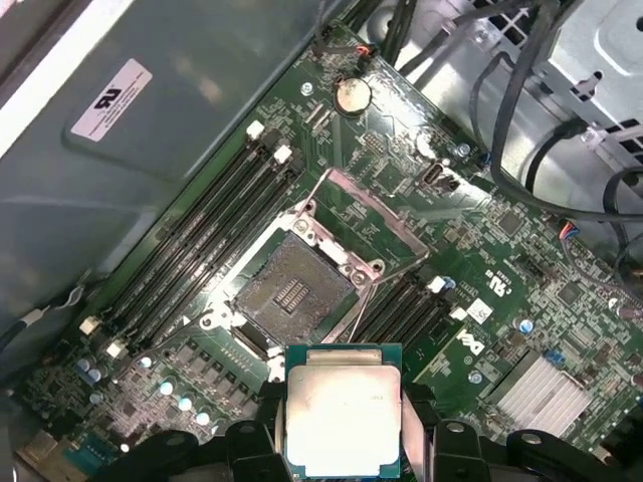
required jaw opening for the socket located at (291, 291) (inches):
1.9
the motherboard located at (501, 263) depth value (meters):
0.247
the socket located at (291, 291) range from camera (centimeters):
24.3
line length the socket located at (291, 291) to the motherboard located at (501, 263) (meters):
0.132
